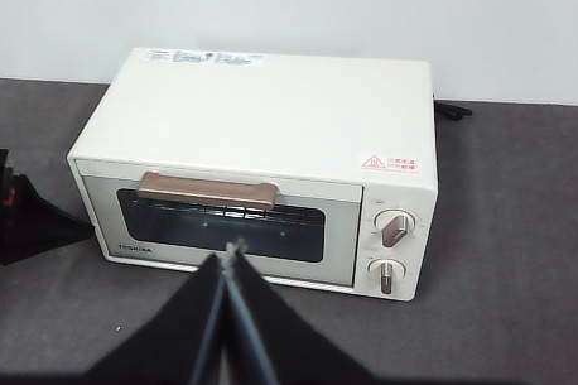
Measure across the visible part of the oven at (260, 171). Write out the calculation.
Real size ≈ 35.3 cm
Edges: (68, 158), (437, 183)
Size in the image = √((437 − 68)² + (183 − 158)²) = 370 px
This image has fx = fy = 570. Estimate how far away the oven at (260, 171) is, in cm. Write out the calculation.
Distance from the camera = focal length × real size / size in the image = 570 × 35.3 / 370 = 54.4 cm
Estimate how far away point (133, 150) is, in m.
0.567
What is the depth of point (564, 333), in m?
0.617
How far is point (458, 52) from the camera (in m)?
0.849
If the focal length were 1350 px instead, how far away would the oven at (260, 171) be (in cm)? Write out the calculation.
Distance from the camera = focal length × real size / size in the image = 1350 × 35.3 / 370 = 128.8 cm
